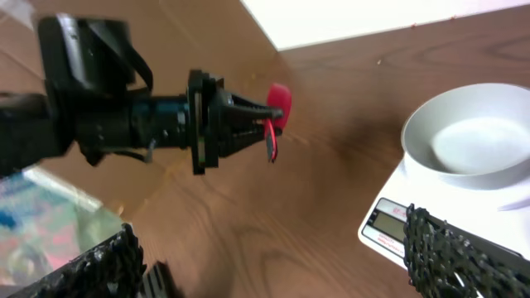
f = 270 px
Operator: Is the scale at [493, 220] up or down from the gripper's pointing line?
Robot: down
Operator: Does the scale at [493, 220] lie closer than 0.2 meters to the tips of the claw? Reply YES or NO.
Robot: NO
